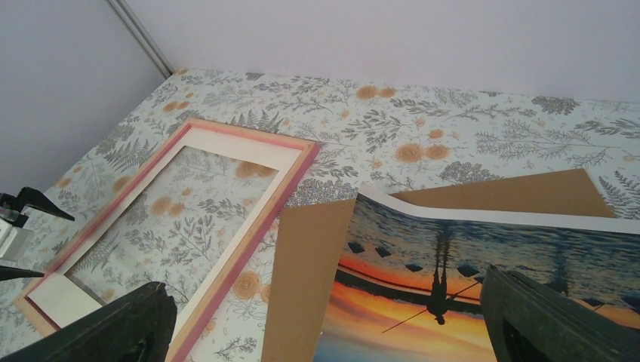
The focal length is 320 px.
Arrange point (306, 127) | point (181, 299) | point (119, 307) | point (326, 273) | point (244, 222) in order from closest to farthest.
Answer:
point (119, 307) → point (326, 273) → point (181, 299) → point (244, 222) → point (306, 127)

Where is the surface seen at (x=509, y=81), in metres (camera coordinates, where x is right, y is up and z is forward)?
(0.293, 0.161, 0.502)

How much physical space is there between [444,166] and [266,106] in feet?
1.271

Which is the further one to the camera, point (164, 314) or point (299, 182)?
point (299, 182)

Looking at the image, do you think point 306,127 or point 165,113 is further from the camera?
point 165,113

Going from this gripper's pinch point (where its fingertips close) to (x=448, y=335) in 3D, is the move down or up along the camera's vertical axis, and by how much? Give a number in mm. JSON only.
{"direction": "down", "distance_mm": 122}

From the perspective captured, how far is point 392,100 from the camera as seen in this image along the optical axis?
0.584 m

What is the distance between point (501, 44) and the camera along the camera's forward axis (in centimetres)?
46.3

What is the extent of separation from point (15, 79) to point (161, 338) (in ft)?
2.893

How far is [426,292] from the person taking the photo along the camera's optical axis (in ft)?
1.191

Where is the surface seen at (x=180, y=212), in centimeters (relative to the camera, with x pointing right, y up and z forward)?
(-24.3, -4.9, 55.8)

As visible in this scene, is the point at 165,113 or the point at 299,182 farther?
the point at 165,113

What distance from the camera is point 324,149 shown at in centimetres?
55.4

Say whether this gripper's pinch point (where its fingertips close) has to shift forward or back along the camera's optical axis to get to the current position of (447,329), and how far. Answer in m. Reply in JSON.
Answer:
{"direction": "forward", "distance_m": 0.239}

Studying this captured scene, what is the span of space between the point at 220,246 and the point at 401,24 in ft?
1.470

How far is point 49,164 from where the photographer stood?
758 mm

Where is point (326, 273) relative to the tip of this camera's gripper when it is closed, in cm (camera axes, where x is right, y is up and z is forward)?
(0.4, -8.0, 31.6)

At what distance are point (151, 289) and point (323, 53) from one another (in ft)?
2.040

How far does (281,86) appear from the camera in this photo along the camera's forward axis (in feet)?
2.344

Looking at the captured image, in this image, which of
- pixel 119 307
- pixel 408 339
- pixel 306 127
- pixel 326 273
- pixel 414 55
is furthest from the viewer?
pixel 306 127

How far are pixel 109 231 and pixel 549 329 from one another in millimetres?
671

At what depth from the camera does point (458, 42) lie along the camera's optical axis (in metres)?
0.491

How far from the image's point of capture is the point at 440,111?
1.749 ft

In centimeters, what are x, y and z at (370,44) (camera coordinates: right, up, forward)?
(8.6, 24.6, 57.0)

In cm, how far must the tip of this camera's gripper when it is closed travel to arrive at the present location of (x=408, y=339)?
29.0

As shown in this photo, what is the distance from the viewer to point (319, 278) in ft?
1.346

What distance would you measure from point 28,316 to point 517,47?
83.6cm
